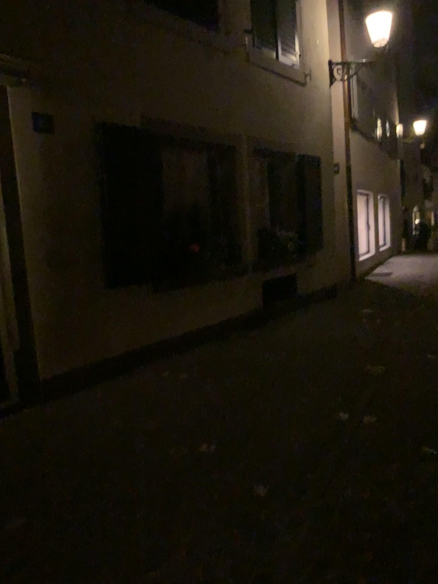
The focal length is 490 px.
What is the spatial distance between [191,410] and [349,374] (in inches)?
60.5

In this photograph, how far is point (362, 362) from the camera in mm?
4746

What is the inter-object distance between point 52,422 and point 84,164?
2.23 metres

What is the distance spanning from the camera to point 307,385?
13.9 ft

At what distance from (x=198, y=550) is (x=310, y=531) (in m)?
0.54

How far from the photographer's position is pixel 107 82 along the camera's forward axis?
4574 millimetres

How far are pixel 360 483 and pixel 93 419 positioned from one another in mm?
1976

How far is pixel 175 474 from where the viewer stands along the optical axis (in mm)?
2908

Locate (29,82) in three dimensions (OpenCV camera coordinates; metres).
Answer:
(-1.49, -1.61, 3.92)

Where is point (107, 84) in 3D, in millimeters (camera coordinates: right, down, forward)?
(-1026, -1863, 4570)

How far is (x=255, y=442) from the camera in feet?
10.8

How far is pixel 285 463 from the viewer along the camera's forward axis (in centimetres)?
300

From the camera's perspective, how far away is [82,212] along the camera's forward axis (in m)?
4.41

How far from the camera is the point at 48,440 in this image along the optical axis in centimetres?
338

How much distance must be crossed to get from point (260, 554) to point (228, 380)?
218 cm

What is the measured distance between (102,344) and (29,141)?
74.8 inches

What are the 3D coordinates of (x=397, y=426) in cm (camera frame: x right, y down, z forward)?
(123, 97, 339)

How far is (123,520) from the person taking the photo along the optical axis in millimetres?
2518
